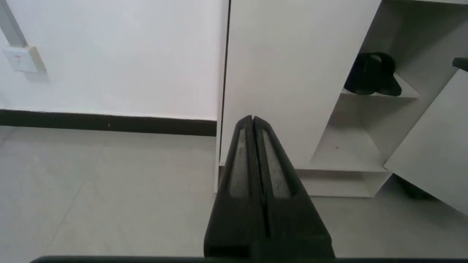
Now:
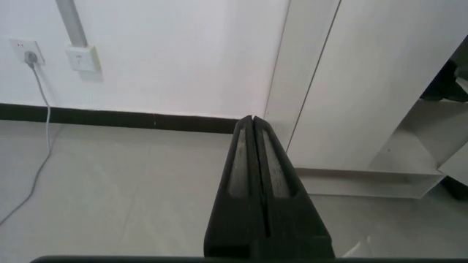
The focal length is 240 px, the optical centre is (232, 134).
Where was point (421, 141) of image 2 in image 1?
[372, 138]
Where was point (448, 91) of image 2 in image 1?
[382, 85]
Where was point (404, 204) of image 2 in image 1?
[356, 203]
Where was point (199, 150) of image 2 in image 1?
[148, 151]
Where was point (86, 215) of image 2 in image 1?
[19, 216]
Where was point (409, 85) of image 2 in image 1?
[327, 77]
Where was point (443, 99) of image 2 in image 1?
[375, 93]
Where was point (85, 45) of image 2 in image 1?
[24, 45]
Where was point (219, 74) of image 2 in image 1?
[164, 74]
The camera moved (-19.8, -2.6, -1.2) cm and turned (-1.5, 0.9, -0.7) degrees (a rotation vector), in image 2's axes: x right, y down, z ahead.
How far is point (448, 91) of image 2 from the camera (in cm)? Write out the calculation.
In image 1: (382, 85)
Lens distortion: small
Corrected for the turn = (382, 85) rotated by (1.5, -0.9, 0.7) degrees = (378, 81)
Shift in x = 378 - 448 = -70 px
Pixels from centre = 378 - 232 = 146 px
Depth = (focal length * move right - pixels from centre * move ahead) / shift = (240 * (-19.8) - 146 * (-1.2)) / (-70) = (-4752 - (-175.2)) / (-70) = -4576.8 / (-70) = 65.4 cm
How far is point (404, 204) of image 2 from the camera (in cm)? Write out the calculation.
In image 1: (356, 203)
Lens distortion: small
Corrected for the turn = (356, 203) rotated by (1.5, -0.9, 0.7) degrees = (350, 197)
Shift in x = 350 - 404 = -54 px
Pixels from centre = 350 - 232 = 118 px
Depth = (focal length * move right - pixels from centre * move ahead) / shift = (240 * (-19.8) - 118 * (-1.2)) / (-54) = (-4752 - (-141.6)) / (-54) = -4610.4 / (-54) = 85.4 cm
